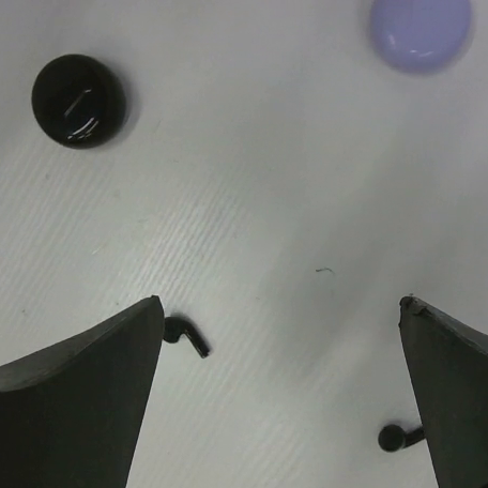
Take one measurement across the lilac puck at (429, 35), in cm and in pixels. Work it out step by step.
True size ≈ 4.6 cm
Edge pixels: (371, 35), (468, 35)
Apparent size = 468 − 371 = 97 px
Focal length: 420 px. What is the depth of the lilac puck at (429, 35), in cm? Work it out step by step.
Distance = focal length × true size ÷ apparent size = 420 × 4.6 ÷ 97 = 19.9 cm
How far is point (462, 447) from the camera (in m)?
0.098
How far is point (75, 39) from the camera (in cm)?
23.2
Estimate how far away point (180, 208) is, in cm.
23.3
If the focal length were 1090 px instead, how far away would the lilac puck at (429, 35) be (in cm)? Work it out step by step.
Distance = focal length × true size ÷ apparent size = 1090 × 4.6 ÷ 97 = 51.7 cm
